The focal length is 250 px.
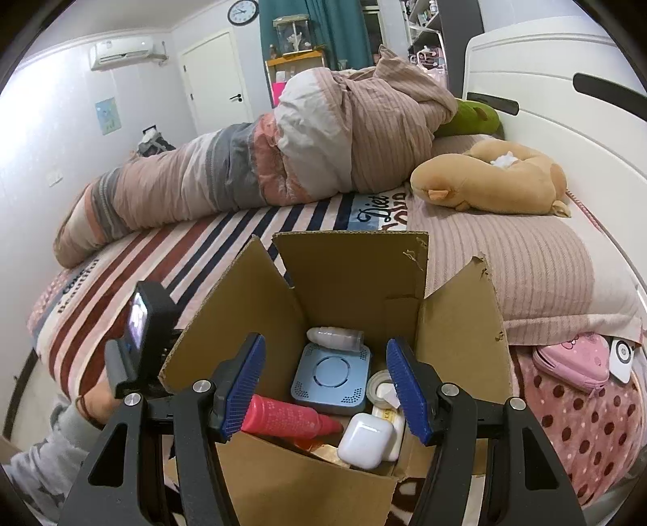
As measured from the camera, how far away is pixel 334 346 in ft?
0.890

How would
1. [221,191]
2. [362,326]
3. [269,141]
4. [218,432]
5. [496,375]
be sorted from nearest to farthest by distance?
[218,432] → [496,375] → [362,326] → [269,141] → [221,191]

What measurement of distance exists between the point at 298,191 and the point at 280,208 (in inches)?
3.13

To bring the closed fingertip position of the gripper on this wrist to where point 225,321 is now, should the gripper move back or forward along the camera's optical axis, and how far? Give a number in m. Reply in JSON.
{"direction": "forward", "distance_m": 0.052}

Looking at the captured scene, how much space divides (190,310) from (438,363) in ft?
1.370

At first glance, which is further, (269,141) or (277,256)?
(269,141)

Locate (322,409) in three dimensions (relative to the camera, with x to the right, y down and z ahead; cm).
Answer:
(-0.1, 14.1, 23.8)

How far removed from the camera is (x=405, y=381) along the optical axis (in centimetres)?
8.7

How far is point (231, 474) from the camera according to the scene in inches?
4.63

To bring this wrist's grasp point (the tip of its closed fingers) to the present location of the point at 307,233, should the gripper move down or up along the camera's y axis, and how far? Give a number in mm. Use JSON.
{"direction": "up", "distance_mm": 71}

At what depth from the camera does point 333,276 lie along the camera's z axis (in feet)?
0.746

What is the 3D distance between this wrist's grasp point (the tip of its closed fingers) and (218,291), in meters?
0.097

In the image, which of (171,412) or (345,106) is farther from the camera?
(345,106)

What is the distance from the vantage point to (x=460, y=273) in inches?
6.75

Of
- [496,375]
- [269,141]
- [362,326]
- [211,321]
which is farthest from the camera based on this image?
[269,141]

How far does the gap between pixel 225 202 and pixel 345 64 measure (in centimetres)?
246.6

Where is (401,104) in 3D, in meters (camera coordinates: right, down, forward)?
(0.176, -0.389, 0.444)

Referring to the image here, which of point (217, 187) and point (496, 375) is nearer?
point (496, 375)

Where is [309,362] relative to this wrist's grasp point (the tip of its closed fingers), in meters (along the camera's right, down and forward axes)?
(-0.018, 0.062, 0.143)

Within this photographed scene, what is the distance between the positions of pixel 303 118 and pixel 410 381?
0.557 metres

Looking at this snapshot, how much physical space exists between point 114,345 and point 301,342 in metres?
0.232

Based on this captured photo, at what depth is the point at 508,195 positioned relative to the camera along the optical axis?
310 mm

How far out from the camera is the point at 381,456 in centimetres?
17.6

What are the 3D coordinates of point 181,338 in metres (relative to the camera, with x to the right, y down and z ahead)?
(-0.094, 0.041, 0.143)

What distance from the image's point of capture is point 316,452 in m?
0.205

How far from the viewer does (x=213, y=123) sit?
2.735m

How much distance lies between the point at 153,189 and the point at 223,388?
77.1 cm
